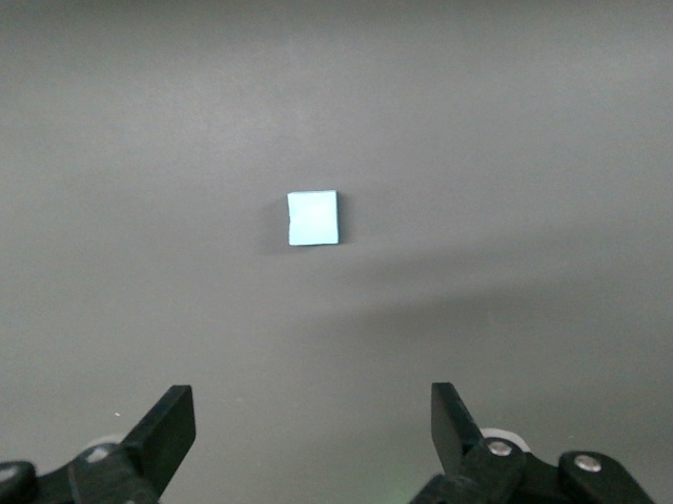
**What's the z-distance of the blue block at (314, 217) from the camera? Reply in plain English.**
The distance between the lens and the blue block at (314, 217) is 19.3 in.

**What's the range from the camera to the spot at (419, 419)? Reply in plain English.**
The camera is separated from the spot at (419, 419) by 24.0 in.

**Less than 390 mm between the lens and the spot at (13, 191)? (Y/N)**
N

